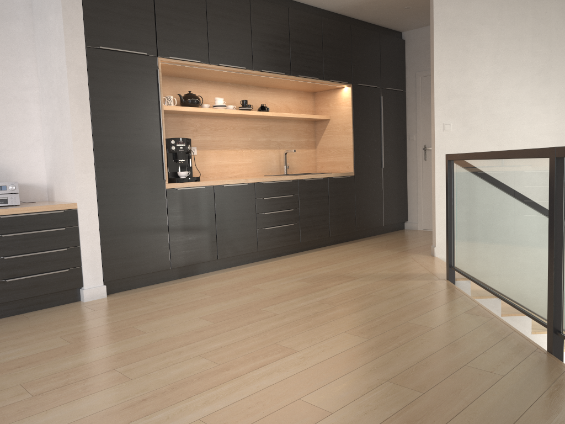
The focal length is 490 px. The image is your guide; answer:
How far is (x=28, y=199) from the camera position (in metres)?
3.95

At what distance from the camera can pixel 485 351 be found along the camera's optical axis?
2443 mm

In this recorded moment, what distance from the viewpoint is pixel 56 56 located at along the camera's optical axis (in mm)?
3654

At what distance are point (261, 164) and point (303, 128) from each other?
2.78 ft

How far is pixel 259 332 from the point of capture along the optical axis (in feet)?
9.38

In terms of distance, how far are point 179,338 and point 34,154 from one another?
7.15 ft

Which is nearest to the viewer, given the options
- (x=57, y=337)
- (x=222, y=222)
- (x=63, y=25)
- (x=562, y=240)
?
(x=562, y=240)

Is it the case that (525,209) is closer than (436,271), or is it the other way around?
(525,209)

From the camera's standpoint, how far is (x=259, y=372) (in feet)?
7.55

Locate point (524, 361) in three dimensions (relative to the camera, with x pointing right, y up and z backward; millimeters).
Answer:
(1143, -706, -2307)

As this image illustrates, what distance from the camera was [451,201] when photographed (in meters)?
3.84

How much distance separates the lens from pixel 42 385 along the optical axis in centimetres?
226

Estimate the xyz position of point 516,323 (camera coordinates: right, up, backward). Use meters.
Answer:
(1.91, -0.91, -3.98)

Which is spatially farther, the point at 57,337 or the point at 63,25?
the point at 63,25

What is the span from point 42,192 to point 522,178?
3.55 meters

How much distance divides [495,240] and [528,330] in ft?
4.62

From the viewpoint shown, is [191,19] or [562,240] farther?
[191,19]

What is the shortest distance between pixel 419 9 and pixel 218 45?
2.63 meters

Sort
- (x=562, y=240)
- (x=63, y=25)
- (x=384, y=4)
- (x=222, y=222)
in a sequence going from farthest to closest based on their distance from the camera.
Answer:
(x=384, y=4) > (x=222, y=222) > (x=63, y=25) > (x=562, y=240)

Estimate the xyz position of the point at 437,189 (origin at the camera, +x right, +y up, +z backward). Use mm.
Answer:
(1519, 219, -4804)

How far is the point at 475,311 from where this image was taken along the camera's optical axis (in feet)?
10.2

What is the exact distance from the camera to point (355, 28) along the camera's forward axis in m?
5.87

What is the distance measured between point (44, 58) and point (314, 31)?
2811 millimetres
